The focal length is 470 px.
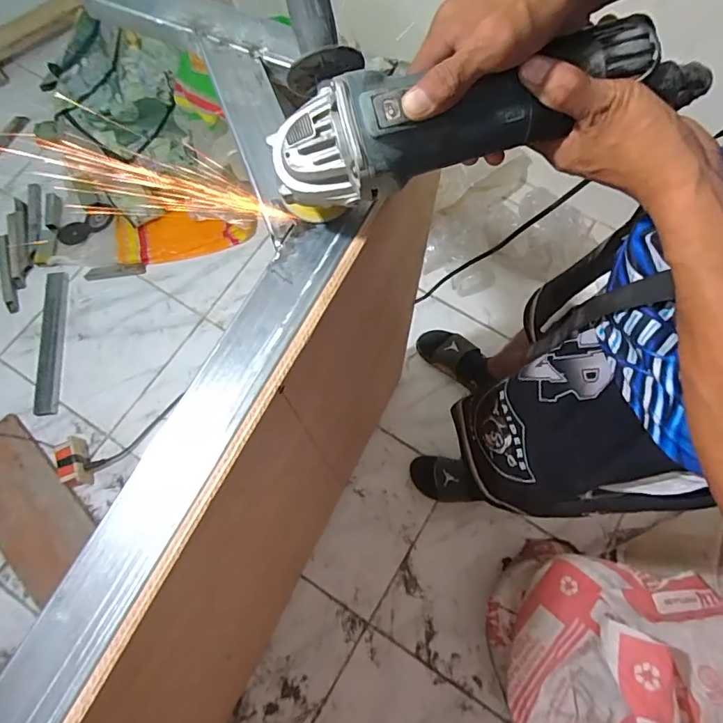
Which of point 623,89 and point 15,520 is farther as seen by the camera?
point 15,520

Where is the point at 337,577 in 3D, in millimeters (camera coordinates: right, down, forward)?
(-54, 490, 1075)

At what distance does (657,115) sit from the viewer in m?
0.277

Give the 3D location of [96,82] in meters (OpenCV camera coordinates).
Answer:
(-0.711, -0.749, 1.275)

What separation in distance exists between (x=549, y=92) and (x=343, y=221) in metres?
0.168

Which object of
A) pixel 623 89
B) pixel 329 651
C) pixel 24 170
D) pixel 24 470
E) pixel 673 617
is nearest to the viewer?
pixel 623 89

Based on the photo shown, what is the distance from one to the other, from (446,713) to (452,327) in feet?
2.853

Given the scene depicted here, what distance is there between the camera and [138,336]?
1241 millimetres

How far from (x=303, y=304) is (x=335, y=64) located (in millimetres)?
162

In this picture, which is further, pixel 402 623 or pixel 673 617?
pixel 402 623

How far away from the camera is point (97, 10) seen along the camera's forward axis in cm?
47.5

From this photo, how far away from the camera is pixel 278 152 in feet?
1.060

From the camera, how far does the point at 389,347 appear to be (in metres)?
1.236

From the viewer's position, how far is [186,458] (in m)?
0.330

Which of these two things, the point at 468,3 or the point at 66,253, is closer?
the point at 468,3

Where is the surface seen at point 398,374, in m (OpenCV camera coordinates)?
(0.099, 0.034, 1.263)

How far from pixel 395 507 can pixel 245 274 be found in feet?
2.328

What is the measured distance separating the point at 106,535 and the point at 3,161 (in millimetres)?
1445

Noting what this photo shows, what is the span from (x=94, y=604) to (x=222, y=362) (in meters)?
0.172

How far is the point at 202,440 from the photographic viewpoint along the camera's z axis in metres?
0.333

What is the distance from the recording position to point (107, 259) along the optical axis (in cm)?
126.0

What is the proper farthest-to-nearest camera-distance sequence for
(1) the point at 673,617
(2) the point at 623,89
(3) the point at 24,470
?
1. (3) the point at 24,470
2. (1) the point at 673,617
3. (2) the point at 623,89

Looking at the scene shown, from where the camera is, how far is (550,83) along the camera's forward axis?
0.282m
